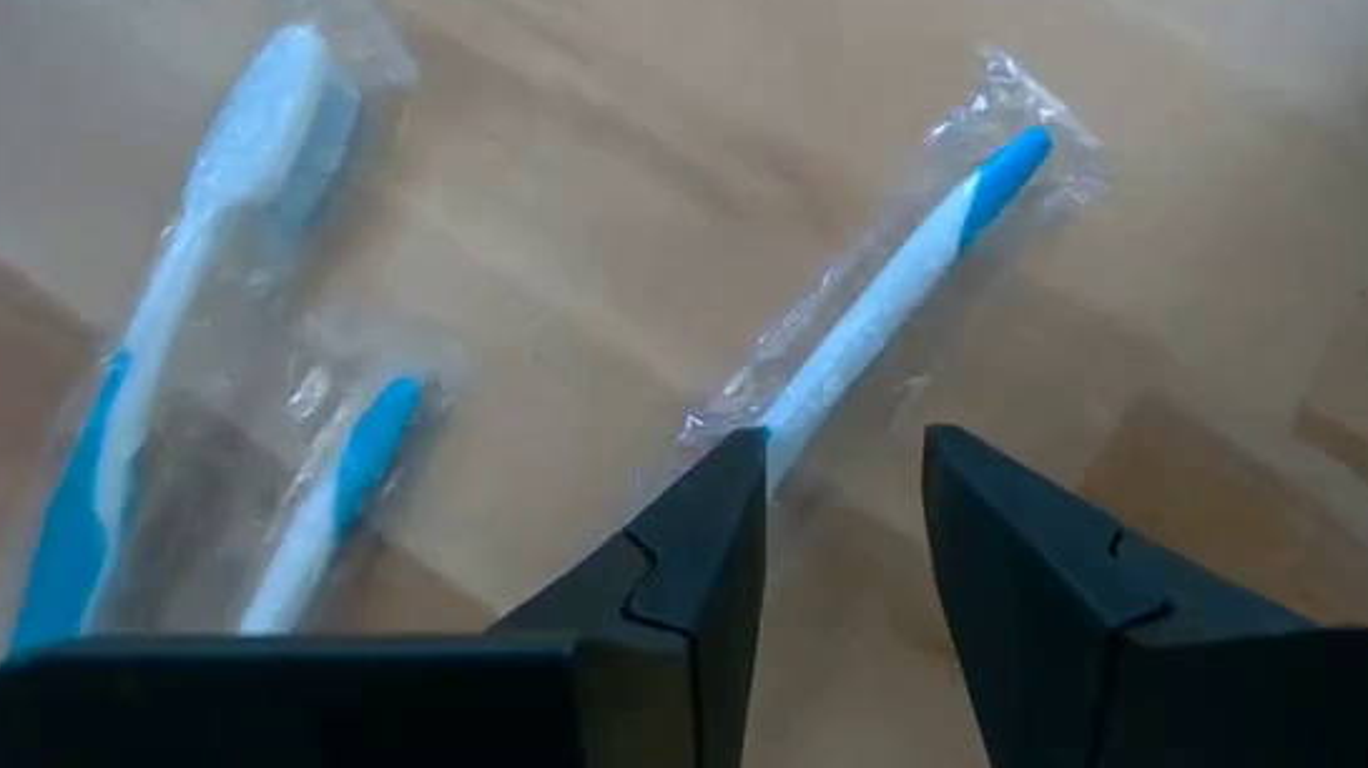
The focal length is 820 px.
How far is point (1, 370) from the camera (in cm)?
13.3
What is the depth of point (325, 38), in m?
0.138
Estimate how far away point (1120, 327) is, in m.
0.125
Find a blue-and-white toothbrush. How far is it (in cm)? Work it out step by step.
Position in the image: (269, 161)
Edges: (12, 642), (328, 51)
Apparent size = √((328 - 12)² + (642 - 51)²) = 670 px
Physical size ≈ 9.9 cm
Depth = focal length · physical size / apparent size = 820 · 9.9 / 670 = 12.1 cm
